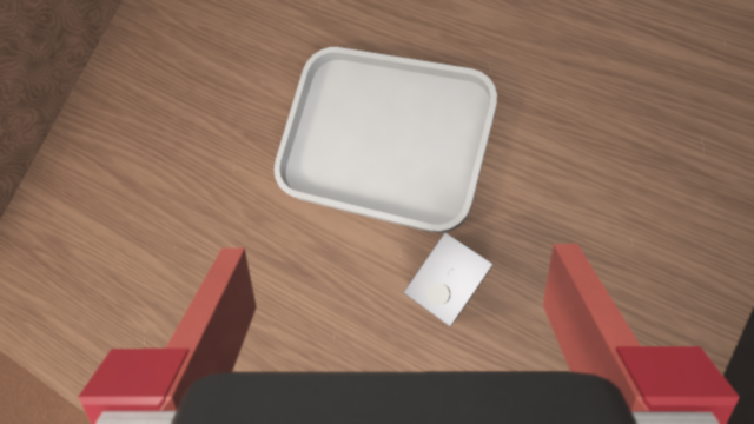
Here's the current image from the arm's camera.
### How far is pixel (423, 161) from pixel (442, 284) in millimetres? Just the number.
176

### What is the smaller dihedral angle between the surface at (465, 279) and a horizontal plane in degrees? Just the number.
0

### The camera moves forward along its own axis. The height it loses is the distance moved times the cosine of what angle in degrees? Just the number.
15

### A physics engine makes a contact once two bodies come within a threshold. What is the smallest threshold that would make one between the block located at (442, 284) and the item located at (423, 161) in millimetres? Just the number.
9

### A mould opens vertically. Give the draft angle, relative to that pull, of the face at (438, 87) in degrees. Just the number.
90

